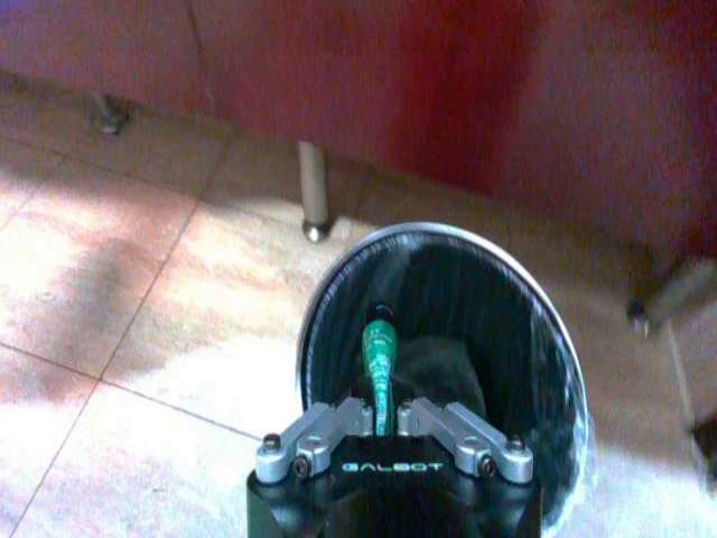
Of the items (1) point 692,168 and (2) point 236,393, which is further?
(2) point 236,393

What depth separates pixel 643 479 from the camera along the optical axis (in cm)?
52.8

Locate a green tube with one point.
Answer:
(379, 355)

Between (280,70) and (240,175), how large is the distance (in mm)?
335

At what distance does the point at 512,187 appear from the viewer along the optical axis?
18.91 inches

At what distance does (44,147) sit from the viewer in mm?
766

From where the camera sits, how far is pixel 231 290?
636 mm

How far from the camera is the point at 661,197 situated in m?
0.440

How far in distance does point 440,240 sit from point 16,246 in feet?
2.497

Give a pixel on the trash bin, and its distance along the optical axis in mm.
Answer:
(538, 335), 337 mm

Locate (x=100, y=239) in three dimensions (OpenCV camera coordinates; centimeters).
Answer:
(-48.4, -5.4, 67.0)

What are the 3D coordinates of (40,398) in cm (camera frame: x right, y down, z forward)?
(-47.7, 13.4, 53.9)

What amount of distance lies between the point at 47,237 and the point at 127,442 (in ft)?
1.210

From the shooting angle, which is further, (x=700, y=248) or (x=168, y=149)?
(x=168, y=149)

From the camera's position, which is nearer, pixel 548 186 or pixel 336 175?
pixel 548 186

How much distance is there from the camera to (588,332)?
2.082ft

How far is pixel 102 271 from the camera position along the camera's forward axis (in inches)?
25.18

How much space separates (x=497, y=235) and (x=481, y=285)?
379 mm

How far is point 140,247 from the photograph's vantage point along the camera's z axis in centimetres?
66.6
